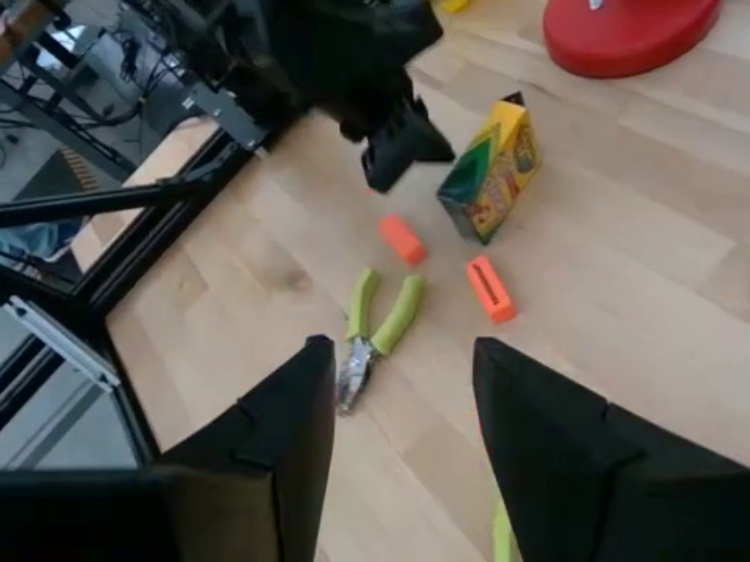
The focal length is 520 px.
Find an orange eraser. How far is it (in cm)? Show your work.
Location: (489, 289)
Edge pixels: (474, 260), (506, 319)
Size in the image = √((506 - 474)² + (319 - 260)²) = 67 px
Real size ≈ 5.6 cm
Distance from the camera = focal length · real size / size in the image = 520 · 5.6 / 67 = 43.5 cm
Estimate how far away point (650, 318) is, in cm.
36.2
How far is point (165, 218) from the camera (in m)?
0.654
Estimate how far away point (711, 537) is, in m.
0.045
